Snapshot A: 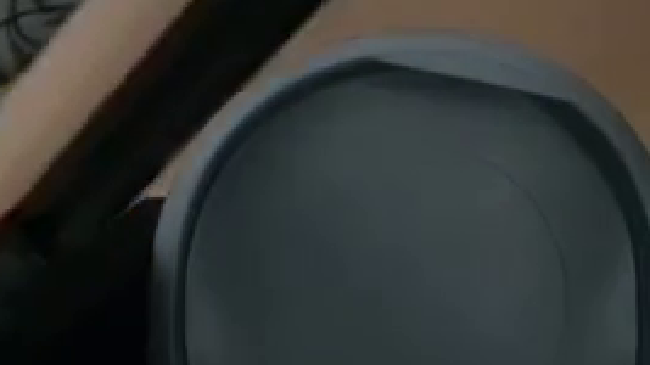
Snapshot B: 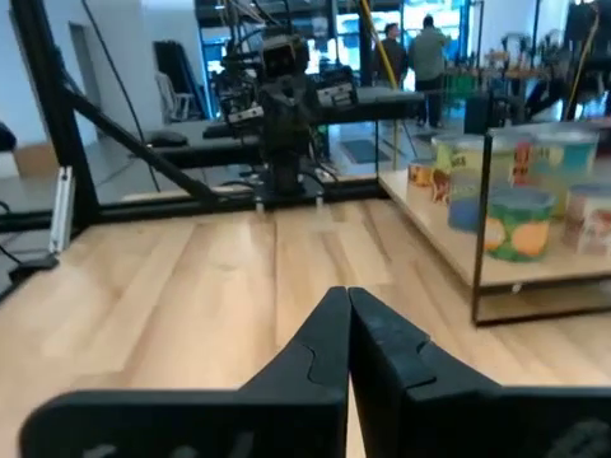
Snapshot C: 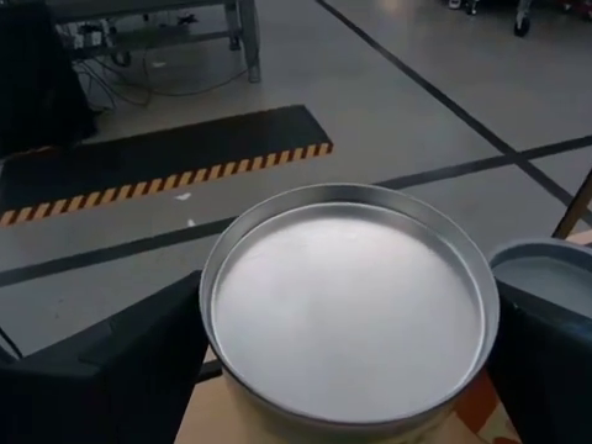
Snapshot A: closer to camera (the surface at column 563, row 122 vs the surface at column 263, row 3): the surface at column 563, row 122
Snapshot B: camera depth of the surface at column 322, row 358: 2.6 inches
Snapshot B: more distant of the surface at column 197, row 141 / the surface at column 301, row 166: the surface at column 197, row 141
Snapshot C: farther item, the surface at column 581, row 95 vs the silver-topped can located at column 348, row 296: the surface at column 581, row 95
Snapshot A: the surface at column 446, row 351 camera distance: 3.8 inches
